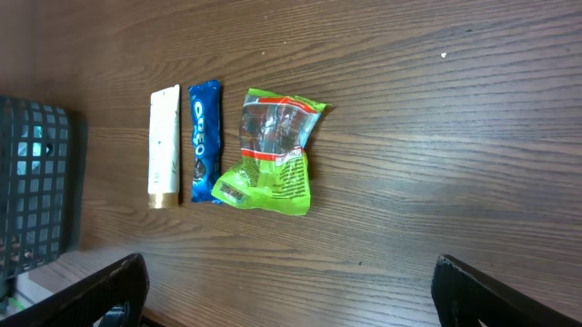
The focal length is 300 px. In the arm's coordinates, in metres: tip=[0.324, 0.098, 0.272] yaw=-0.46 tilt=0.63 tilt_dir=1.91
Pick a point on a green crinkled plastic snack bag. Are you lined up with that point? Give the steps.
Green crinkled plastic snack bag: pixel (264, 183)
Spot straight below the gripper: (400, 191)
Offset right in the image: about -0.162 m
Offset up in the image: about 0.006 m
Image right, in the arm's axes = (cos(yaw), sin(yaw)) = (cos(-0.46), sin(-0.46)) = (0.896, -0.444)
Image up, in the arm's axes = (-sin(yaw), cos(yaw)) = (0.444, 0.896)
Move = offset right * image right + offset up * image up = -0.162 * (0.896, -0.444) + 0.006 * (0.444, 0.896) = (-0.142, 0.077) m
Target = tip + move = (0.324, 0.098) + (-0.142, 0.077) = (0.182, 0.175) m
Distance to move = sqrt((-0.142)^2 + 0.077^2) = 0.162 m
Lined up (within 0.02 m)? 0.162 >= 0.02, so no
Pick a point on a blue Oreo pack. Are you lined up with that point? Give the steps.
Blue Oreo pack: pixel (205, 92)
Spot straight below the gripper: (400, 191)
Offset right in the image: about -0.287 m
Offset up in the image: about 0.141 m
Image right, in the arm's axes = (cos(yaw), sin(yaw)) = (cos(-0.46), sin(-0.46)) = (0.896, -0.444)
Image up, in the arm's axes = (-sin(yaw), cos(yaw)) = (0.444, 0.896)
Move = offset right * image right + offset up * image up = -0.287 * (0.896, -0.444) + 0.141 * (0.444, 0.896) = (-0.195, 0.254) m
Target = tip + move = (0.324, 0.098) + (-0.195, 0.254) = (0.129, 0.352) m
Distance to move = sqrt((-0.195)^2 + 0.254^2) = 0.320 m
Lined up (within 0.02 m)? 0.320 >= 0.02, so no
